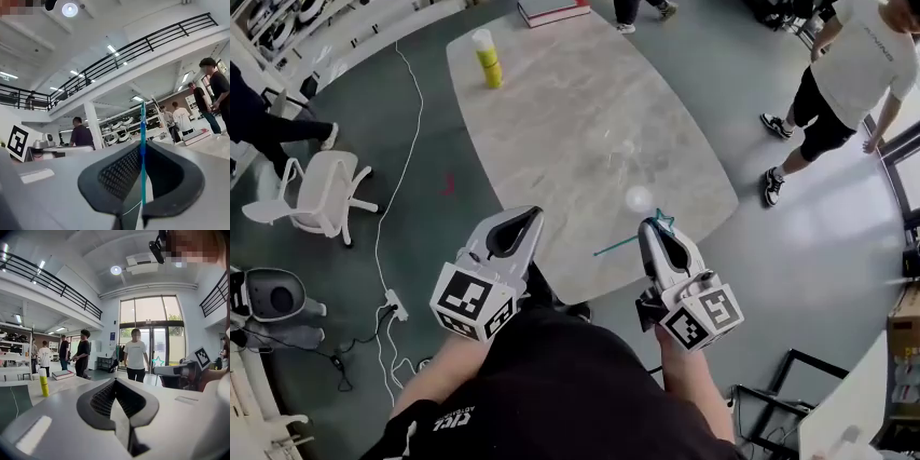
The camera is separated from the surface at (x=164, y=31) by 2.4 meters.
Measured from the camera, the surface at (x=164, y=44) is 2.4 meters away.
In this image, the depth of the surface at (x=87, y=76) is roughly 4.2 meters.
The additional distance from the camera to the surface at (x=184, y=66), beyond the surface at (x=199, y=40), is 1.5 meters.
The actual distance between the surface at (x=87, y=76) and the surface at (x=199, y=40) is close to 4.4 meters.
